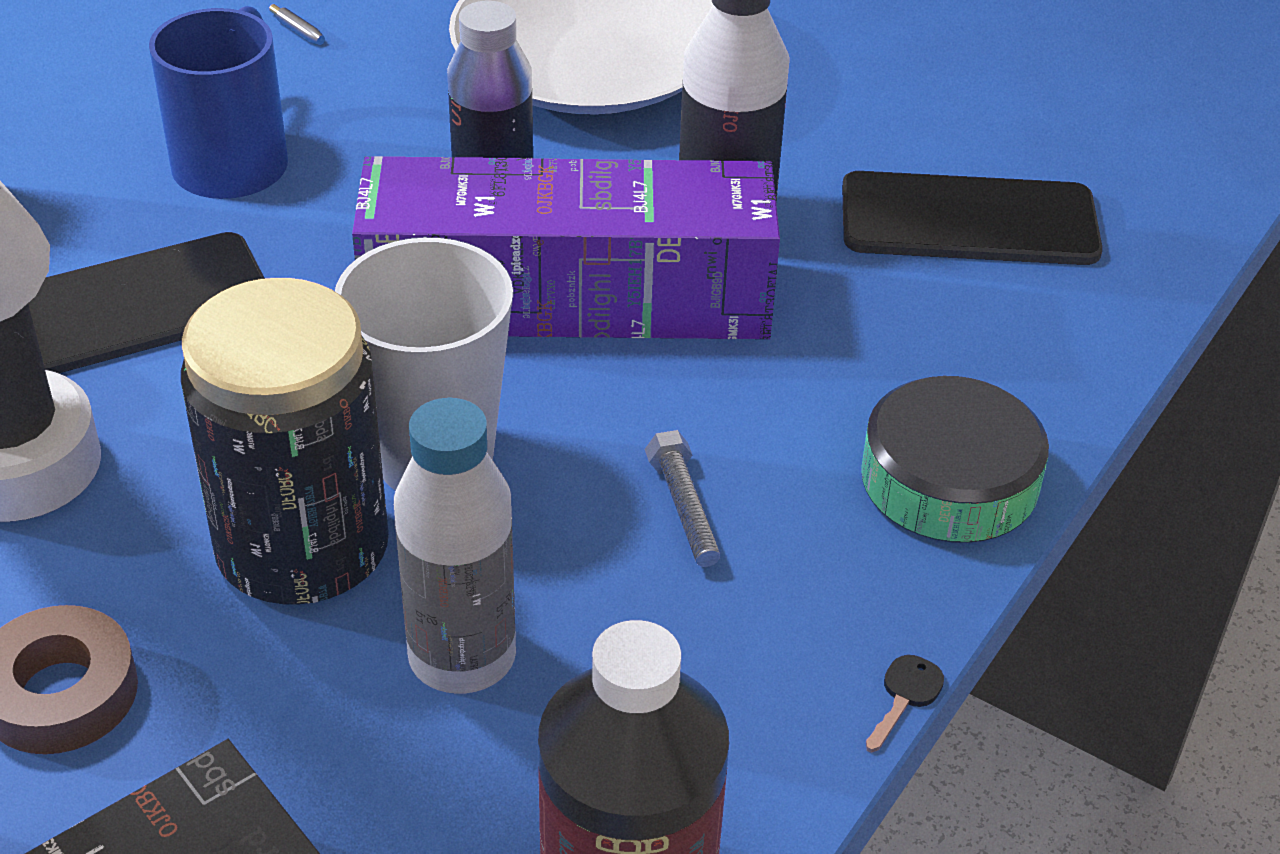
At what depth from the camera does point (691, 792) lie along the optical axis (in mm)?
659

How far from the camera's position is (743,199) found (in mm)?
966

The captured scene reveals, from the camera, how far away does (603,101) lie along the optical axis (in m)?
1.14

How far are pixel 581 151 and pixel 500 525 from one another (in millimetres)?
398

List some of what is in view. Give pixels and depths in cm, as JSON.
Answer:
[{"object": "mug", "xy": [220, 107], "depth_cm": 102.5}, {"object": "jar", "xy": [286, 439], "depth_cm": 77.6}]

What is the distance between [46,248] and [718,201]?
1.090 ft

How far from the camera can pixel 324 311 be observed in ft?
2.61

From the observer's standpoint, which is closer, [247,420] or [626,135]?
[247,420]

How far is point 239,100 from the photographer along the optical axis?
102.6cm

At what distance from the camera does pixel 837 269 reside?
1034 millimetres

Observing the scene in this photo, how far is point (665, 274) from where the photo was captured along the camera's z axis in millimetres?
959

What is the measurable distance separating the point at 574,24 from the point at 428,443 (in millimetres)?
532

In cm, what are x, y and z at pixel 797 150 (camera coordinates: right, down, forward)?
(9.2, -16.1, 111.2)

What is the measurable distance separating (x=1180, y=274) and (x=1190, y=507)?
65.7 centimetres

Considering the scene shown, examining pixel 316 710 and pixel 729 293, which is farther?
pixel 729 293

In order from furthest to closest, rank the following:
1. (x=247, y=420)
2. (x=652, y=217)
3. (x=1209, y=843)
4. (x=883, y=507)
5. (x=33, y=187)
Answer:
(x=1209, y=843), (x=33, y=187), (x=652, y=217), (x=883, y=507), (x=247, y=420)

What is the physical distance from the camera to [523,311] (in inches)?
38.39

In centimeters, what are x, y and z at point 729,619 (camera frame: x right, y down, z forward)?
(4.0, 8.6, 85.3)
